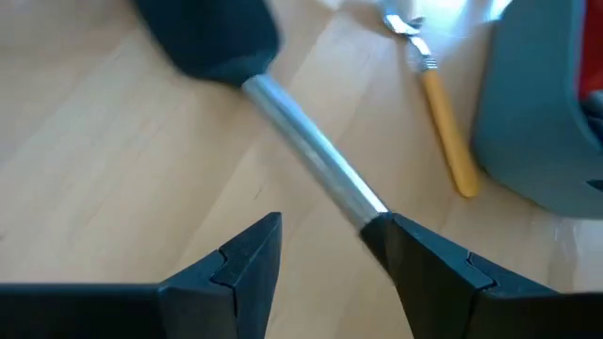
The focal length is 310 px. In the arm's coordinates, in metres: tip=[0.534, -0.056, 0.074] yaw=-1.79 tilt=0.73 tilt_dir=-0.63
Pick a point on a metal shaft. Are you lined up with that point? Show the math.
Metal shaft: at (300, 137)
Going straight down, the gripper lands at: (281, 242)
Offset right in the image ≈ 0.002 m
Offset up in the image ≈ 0.054 m
Image right, in the arm's axes = (cos(yaw), sin(yaw)) = (cos(-1.79), sin(-1.79)) = (-0.217, -0.976)
Image up, in the arm's axes = (-sin(yaw), cos(yaw)) = (0.976, -0.217)
Move = offset right × image right + offset up × image up = 0.002 × (-0.217, -0.976) + 0.054 × (0.976, -0.217) = (0.052, -0.014) m
New position = tip + move = (0.534, -0.056) + (0.052, -0.014) = (0.586, -0.070) m
Distance to move = √(0.052² + (-0.014)²) = 0.054 m
Lined up (within 0.02 m)? 0.054 ≥ 0.02, so no
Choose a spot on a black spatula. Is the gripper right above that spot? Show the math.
Black spatula: at (217, 36)
Going straight down, the gripper lands at: (281, 242)
Offset right in the image ≈ -0.046 m
Offset up in the image ≈ 0.118 m
Image right, in the arm's axes = (cos(yaw), sin(yaw)) = (cos(-1.79), sin(-1.79)) = (-0.217, -0.976)
Image up, in the arm's axes = (-sin(yaw), cos(yaw)) = (0.976, -0.217)
Move = offset right × image right + offset up × image up = -0.046 × (-0.217, -0.976) + 0.118 × (0.976, -0.217) = (0.125, 0.019) m
New position = tip + move = (0.534, -0.056) + (0.125, 0.019) = (0.659, -0.037) m
Distance to move = √(0.125² + 0.019²) = 0.126 m
Lined up (within 0.02 m)? 0.126 ≥ 0.02, so no
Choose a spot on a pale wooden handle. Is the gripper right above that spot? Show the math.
Pale wooden handle: at (462, 164)
Going straight down, the gripper lands at: (281, 242)
Offset right in the image ≈ 0.128 m
Offset up in the image ≈ 0.055 m
Image right, in the arm's axes = (cos(yaw), sin(yaw)) = (cos(-1.79), sin(-1.79)) = (-0.217, -0.976)
Image up, in the arm's axes = (-sin(yaw), cos(yaw)) = (0.976, -0.217)
Move = offset right × image right + offset up × image up = 0.128 × (-0.217, -0.976) + 0.055 × (0.976, -0.217) = (0.026, -0.137) m
New position = tip + move = (0.534, -0.056) + (0.026, -0.137) = (0.560, -0.193) m
Distance to move = √(0.026² + (-0.137)²) = 0.139 m
Lined up (within 0.02 m)? 0.139 ≥ 0.02, so no
